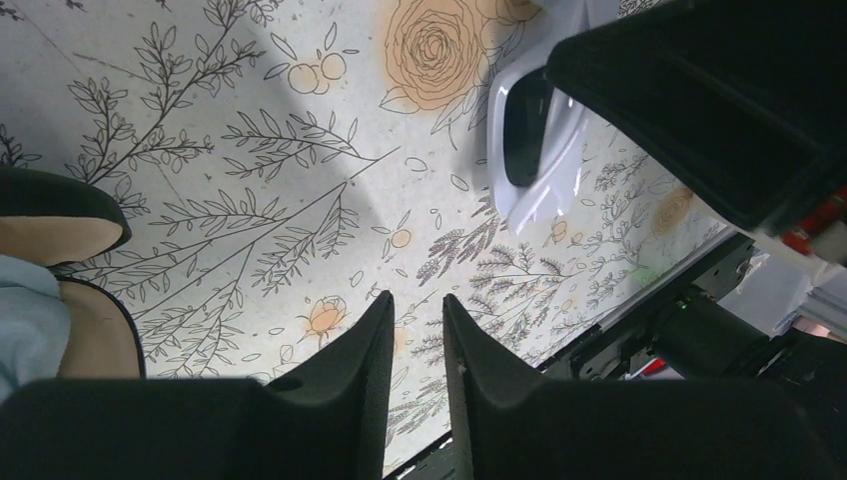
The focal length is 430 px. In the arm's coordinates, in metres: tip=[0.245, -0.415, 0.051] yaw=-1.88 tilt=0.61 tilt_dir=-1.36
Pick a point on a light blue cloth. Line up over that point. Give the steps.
Light blue cloth: pixel (33, 310)
Going straight down, the gripper lands at: (369, 242)
Gap right in the image ≈ -0.104 m
Gap up in the image ≈ 0.020 m (measured parallel to the ground, though from here the point appears below the landing spot)
Image right, in the arm's axes = (cos(yaw), sin(yaw)) = (cos(-1.88), sin(-1.88)) = (-0.304, -0.953)
Image up, in the arm's axes = (-sin(yaw), cos(yaw)) = (0.953, -0.304)
Move = gap right × image right + gap up × image up = -0.104 × (-0.304, -0.953) + 0.020 × (0.953, -0.304) = (0.051, 0.093) m
New position = tip + move = (0.245, -0.415) + (0.051, 0.093) = (0.296, -0.322) m
Distance to move = √(0.051² + 0.093²) = 0.106 m
Already lined up (within 0.02 m)? 0.106 ≥ 0.02, so no
